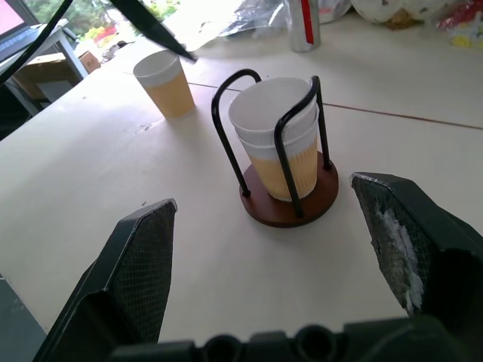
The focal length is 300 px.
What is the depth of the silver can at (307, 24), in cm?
46.9
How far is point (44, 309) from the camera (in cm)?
29.6
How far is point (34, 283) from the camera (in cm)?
32.2
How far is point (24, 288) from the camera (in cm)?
32.1
